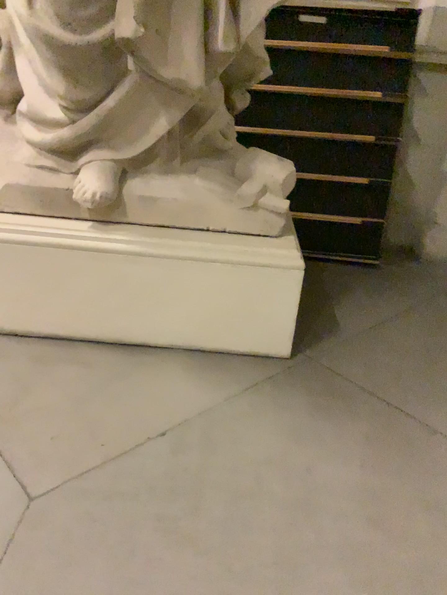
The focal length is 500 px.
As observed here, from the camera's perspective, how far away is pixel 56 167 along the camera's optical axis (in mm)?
2080

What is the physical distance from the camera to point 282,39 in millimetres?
3025

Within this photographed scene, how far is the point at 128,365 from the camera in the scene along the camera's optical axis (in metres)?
2.03

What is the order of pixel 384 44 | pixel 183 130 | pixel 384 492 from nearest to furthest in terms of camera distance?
pixel 384 492, pixel 183 130, pixel 384 44

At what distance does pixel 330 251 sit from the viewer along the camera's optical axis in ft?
10.9

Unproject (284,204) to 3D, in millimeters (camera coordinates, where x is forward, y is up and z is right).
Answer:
(2068, 362, 257)

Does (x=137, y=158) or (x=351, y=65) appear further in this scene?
(x=351, y=65)

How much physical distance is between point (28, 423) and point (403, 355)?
1.61 meters

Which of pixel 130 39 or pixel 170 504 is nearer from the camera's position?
pixel 170 504

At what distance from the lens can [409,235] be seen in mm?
3541

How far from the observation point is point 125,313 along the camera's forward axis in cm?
210

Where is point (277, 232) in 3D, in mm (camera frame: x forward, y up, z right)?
(2053, 243, 226)

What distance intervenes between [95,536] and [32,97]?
1.67 meters

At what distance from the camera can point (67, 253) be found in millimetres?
2006

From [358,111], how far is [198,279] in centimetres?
186

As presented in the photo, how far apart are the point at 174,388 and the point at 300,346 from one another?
0.65 m

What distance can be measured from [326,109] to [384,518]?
2508 mm

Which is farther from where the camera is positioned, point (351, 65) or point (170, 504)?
point (351, 65)

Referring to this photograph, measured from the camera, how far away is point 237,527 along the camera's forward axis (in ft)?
4.45

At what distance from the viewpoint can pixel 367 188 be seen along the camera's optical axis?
3.27m

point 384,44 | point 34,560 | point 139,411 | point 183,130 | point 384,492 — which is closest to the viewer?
point 34,560

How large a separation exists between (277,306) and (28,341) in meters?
1.08

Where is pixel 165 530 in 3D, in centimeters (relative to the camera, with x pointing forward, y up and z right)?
(133, -64, -15)
